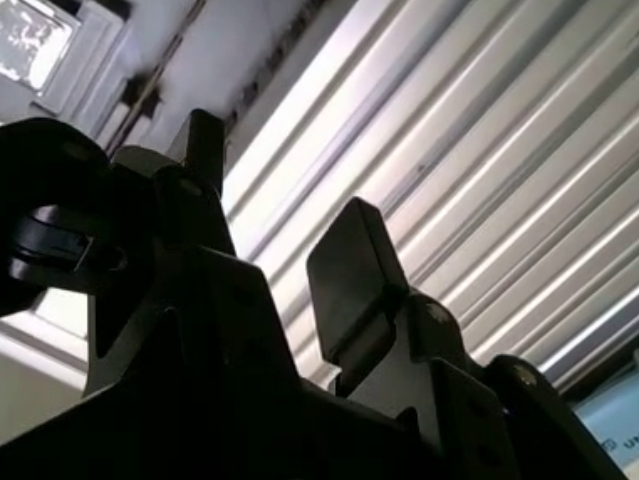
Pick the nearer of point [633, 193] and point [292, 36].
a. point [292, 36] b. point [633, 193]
a.
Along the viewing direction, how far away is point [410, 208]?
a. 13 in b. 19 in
a.
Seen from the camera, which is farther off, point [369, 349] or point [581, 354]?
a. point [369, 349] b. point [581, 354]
b.
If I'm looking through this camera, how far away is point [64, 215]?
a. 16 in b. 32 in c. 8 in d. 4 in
d.
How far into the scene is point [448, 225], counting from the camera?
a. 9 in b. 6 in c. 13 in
c.
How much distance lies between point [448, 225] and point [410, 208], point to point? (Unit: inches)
1 in
